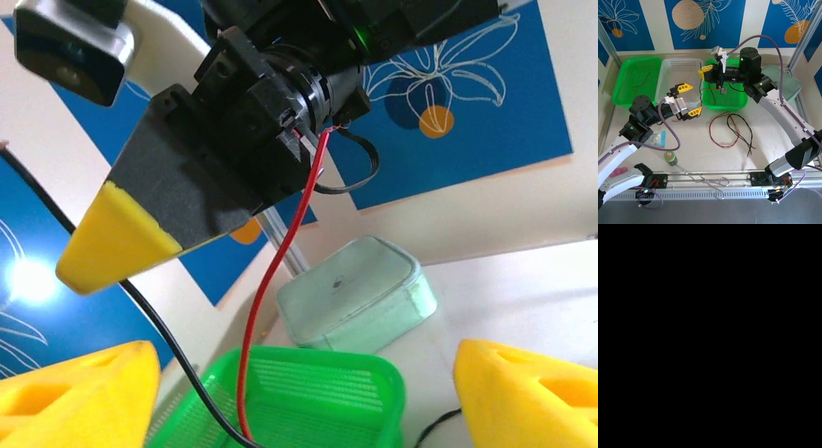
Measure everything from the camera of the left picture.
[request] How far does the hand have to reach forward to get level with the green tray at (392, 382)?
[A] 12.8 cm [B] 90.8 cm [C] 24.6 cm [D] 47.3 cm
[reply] [C] 24.6 cm
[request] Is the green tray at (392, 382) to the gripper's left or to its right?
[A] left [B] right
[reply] [B] right
